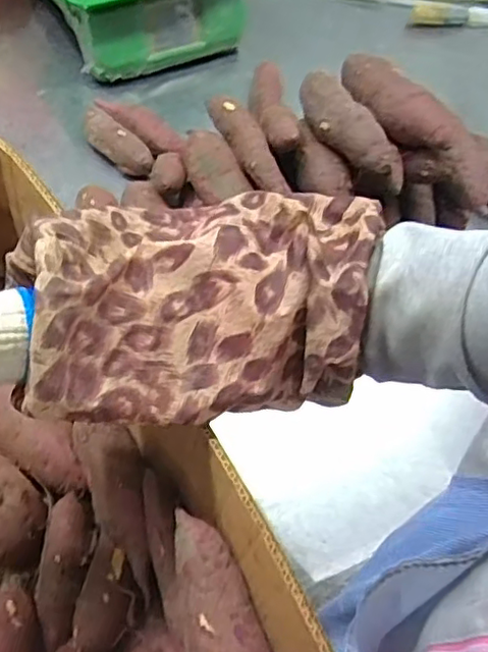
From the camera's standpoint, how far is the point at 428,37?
104.0 cm

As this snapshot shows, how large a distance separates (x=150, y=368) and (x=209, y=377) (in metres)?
0.035

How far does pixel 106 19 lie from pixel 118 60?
0.051 m

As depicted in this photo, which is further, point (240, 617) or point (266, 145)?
point (266, 145)

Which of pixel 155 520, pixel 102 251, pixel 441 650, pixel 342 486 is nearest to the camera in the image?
pixel 441 650

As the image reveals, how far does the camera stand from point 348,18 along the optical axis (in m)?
1.037

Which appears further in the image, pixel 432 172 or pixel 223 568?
pixel 432 172

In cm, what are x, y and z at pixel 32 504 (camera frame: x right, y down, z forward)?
(-16.8, 14.2, 47.7)

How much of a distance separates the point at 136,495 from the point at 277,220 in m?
0.220

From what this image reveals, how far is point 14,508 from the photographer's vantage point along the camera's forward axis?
0.466m

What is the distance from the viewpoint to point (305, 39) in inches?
39.20

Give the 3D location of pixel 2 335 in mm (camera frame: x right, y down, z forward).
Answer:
(-121, 5, 304)

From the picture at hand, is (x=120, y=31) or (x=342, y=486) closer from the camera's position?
(x=342, y=486)

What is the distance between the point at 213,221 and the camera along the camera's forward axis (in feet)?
1.246

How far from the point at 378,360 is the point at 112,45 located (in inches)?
25.82

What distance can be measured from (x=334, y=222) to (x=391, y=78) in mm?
373

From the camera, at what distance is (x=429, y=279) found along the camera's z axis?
0.342 metres

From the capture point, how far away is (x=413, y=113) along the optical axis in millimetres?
683

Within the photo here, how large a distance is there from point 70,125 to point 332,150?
1.181 ft

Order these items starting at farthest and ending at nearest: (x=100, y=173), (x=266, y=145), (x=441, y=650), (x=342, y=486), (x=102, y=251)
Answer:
1. (x=100, y=173)
2. (x=266, y=145)
3. (x=342, y=486)
4. (x=102, y=251)
5. (x=441, y=650)

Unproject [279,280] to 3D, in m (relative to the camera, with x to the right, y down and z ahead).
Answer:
(0.019, -0.025, 0.370)

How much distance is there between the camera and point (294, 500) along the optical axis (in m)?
0.585

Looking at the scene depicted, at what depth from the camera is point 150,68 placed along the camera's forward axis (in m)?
0.874
